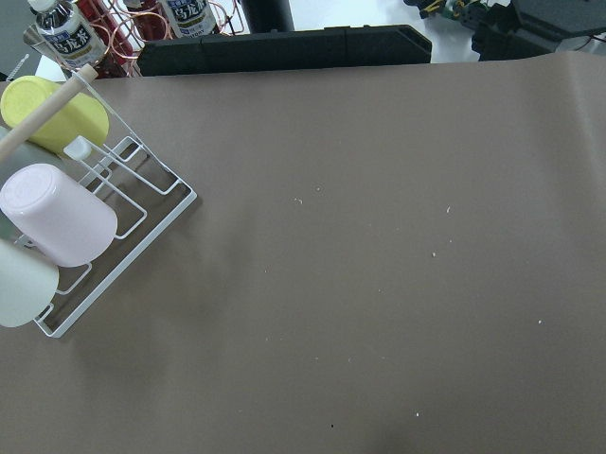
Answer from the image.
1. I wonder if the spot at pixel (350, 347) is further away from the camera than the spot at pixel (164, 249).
nope
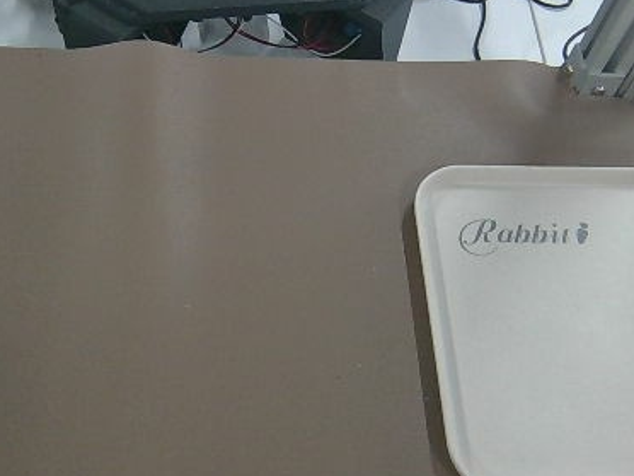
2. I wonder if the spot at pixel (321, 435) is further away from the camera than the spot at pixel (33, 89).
nope
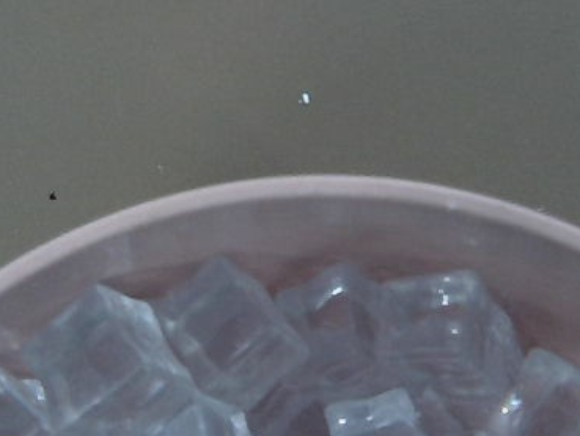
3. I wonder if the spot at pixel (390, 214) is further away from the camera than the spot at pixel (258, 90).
nope
